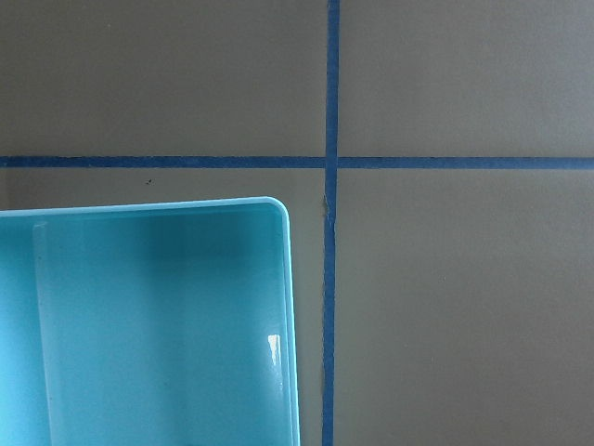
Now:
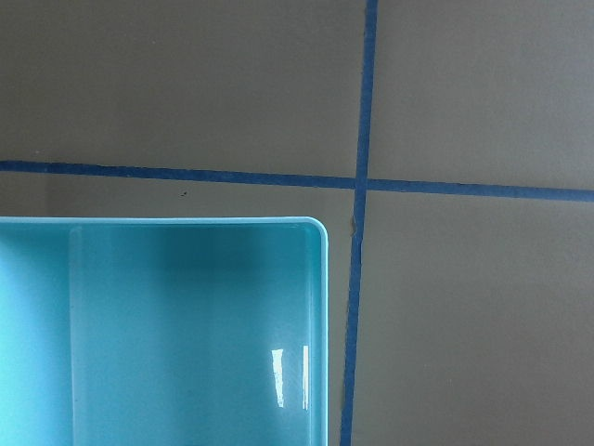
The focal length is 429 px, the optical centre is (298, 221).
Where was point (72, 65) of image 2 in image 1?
[25, 53]
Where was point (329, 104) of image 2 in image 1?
[294, 81]
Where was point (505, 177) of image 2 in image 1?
[479, 149]
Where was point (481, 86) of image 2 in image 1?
[450, 55]
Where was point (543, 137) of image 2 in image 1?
[517, 104]
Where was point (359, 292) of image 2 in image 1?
[334, 274]
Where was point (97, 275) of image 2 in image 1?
[65, 270]
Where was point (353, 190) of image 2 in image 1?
[323, 170]
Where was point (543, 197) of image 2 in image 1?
[519, 167]
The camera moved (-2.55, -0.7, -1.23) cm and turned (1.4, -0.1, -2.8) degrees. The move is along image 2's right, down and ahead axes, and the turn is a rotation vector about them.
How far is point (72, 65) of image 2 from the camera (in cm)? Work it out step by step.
Same point in image 1: (25, 53)
Lens distortion: small
With the camera's turn undone = (25, 53) rotated by (-1.4, 0.1, 2.8) degrees = (37, 52)
Shift in x = 37 - 72 = -35 px
Pixels from centre = 37 - 298 = -261 px
Depth = (focal length · move right - pixels from centre · move ahead) / shift = (429 · (-2.55) - (-261) · (-1.23)) / (-35) = (-1093.95 - 321.03) / (-35) = -1414.98 / (-35) = 40.4 cm
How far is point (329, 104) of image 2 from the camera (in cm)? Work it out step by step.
Same point in image 1: (294, 81)
Lens distortion: small
With the camera's turn undone = (294, 81) rotated by (-1.4, 0.1, 2.8) degrees = (301, 92)
Shift in x = 301 - 329 = -28 px
Pixels from centre = 301 - 298 = 3 px
Depth = (focal length · move right - pixels from centre · move ahead) / shift = (429 · (-2.55) - 3 · (-1.23)) / (-28) = (-1093.95 - (-3.69)) / (-28) = -1090.26 / (-28) = 38.9 cm
